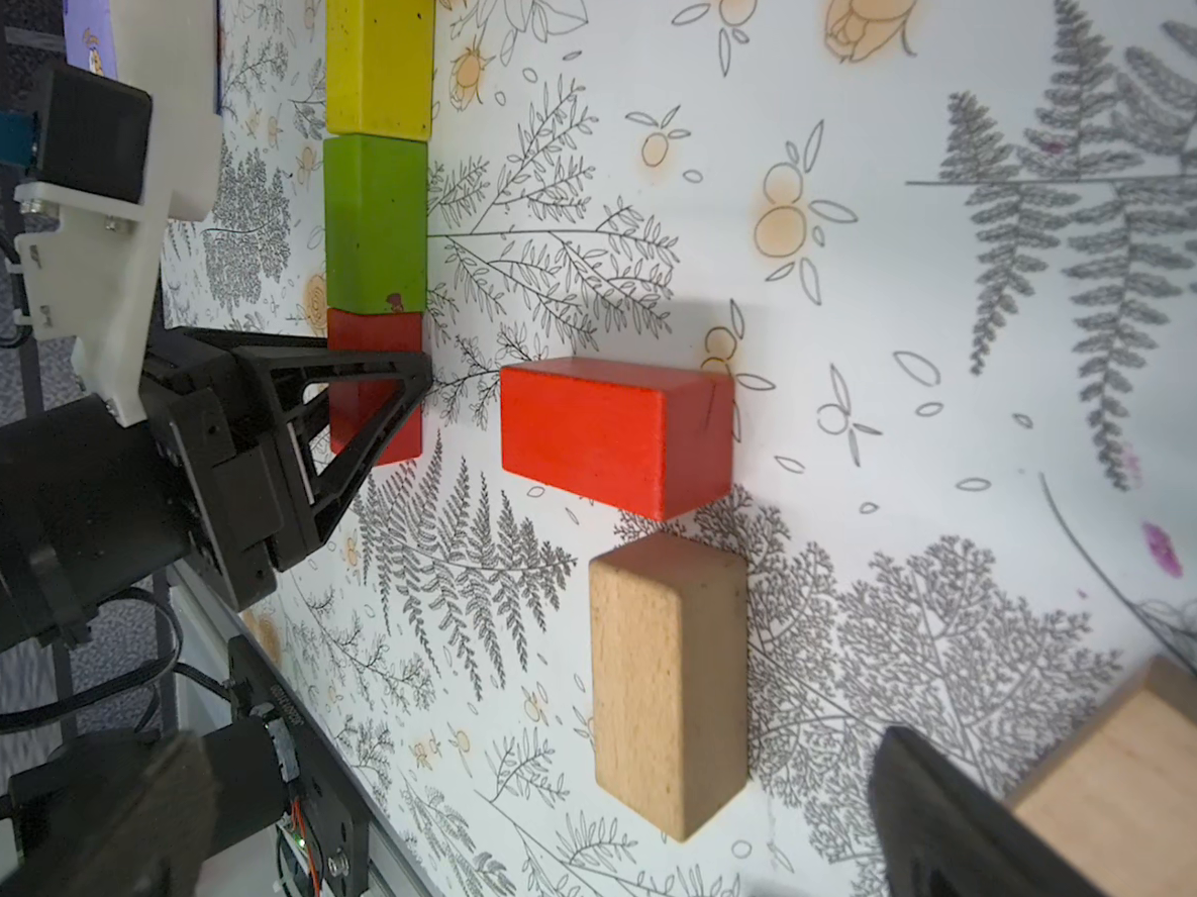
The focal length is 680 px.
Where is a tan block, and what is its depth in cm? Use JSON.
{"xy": [666, 586], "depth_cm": 15.9}
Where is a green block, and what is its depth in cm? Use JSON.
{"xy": [376, 169], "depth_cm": 24.8}
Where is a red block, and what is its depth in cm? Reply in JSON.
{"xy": [618, 430], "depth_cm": 16.3}
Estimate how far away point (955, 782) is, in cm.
8.1
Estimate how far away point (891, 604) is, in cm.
14.8
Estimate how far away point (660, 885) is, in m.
0.209
